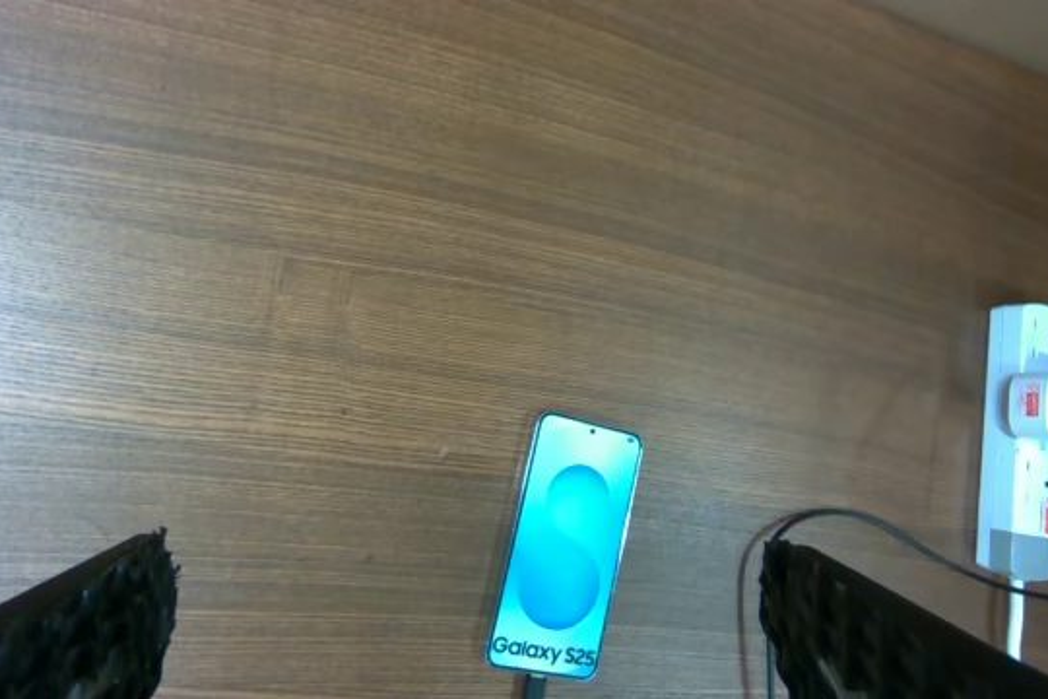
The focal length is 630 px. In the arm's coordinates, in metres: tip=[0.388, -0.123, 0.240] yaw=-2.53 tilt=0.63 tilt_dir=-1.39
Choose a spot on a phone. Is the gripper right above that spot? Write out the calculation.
Phone: pixel (581, 474)
Going straight down, the gripper lands at: (338, 462)
Error right in the image ≈ 0.140 m
Error up in the image ≈ -0.008 m
Image right, in the arm's axes = (cos(yaw), sin(yaw)) = (cos(-2.53), sin(-2.53)) = (-0.819, -0.574)
Image up, in the arm's axes = (-sin(yaw), cos(yaw)) = (0.574, -0.819)
Move = error right × image right + error up × image up = 0.140 × (-0.819, -0.574) + (-0.008) × (0.574, -0.819) = (-0.119, -0.074) m
Target = tip + move = (0.388, -0.123) + (-0.119, -0.074) = (0.269, -0.197) m
Length of the move = √((-0.119)² + (-0.074)²) = 0.140 m
Lined up (within 0.02 m)? 0.140 ≥ 0.02, so no
